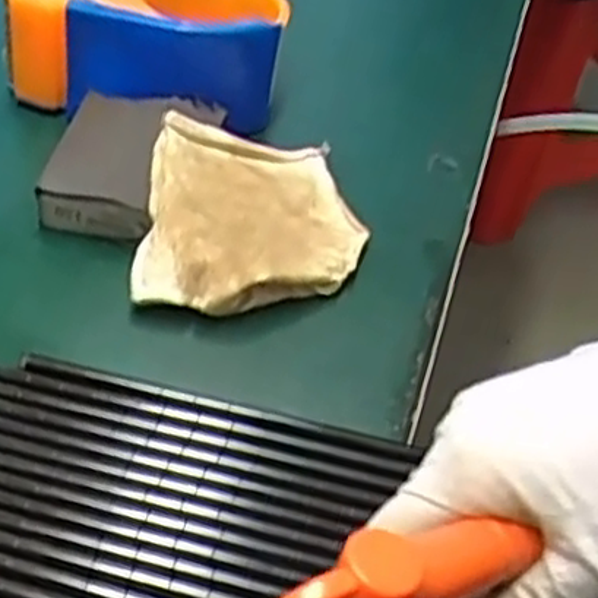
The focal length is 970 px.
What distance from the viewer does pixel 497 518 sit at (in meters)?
0.267

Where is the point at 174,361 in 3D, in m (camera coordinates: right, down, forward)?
(-0.052, 0.026, 0.400)

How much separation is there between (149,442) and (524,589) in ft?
0.503

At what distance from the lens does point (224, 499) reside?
348mm

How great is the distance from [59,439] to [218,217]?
0.417 feet

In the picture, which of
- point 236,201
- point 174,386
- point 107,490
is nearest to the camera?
point 107,490

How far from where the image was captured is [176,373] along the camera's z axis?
0.391 meters

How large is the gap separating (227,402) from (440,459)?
0.397 feet

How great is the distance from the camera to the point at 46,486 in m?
0.341

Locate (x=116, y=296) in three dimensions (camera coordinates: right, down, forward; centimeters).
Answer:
(-7.9, -0.1, 41.6)

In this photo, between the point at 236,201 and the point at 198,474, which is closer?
the point at 198,474

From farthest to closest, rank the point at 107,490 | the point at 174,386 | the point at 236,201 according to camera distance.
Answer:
the point at 236,201
the point at 174,386
the point at 107,490

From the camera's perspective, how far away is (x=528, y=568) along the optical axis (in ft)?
0.883

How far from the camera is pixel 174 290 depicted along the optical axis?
0.405m

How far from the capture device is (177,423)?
36.9 cm

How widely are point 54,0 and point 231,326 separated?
7.28 inches

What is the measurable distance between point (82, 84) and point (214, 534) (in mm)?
261

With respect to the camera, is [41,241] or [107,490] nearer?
[107,490]

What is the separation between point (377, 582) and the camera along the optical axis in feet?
0.749

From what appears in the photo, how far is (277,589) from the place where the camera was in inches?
12.83

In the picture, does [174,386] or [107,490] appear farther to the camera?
[174,386]

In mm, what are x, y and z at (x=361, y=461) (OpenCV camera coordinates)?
(24, 62, 368)

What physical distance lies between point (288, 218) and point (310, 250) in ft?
0.063
